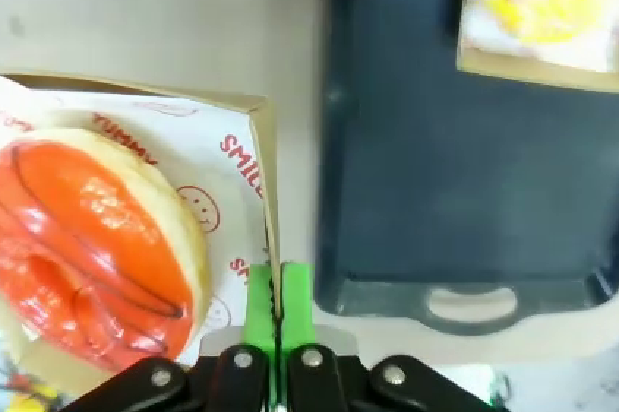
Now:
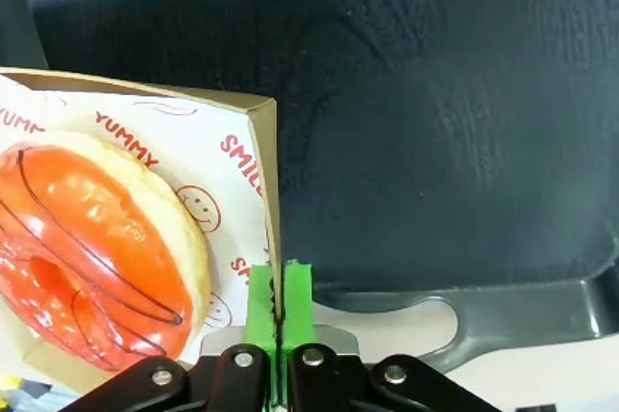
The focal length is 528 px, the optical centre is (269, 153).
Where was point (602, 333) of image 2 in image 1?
[590, 306]
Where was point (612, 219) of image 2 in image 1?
[597, 245]
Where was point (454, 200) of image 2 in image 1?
[528, 233]
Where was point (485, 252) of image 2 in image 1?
[535, 259]
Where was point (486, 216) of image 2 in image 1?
[540, 241]
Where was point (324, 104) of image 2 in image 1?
[485, 185]
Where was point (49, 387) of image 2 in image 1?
hidden
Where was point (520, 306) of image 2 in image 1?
[548, 289]
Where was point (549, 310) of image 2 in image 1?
[562, 292]
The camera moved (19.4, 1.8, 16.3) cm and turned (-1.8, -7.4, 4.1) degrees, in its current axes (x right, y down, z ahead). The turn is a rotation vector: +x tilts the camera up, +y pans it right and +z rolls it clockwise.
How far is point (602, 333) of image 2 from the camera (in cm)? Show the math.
Same point in image 1: (590, 306)
Lens distortion: too large to triangulate
Depth by eye ≈ 21.0 cm
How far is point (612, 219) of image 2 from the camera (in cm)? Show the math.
Same point in image 1: (597, 245)
Lens distortion: too large to triangulate
Depth by eye ≈ 20.2 cm
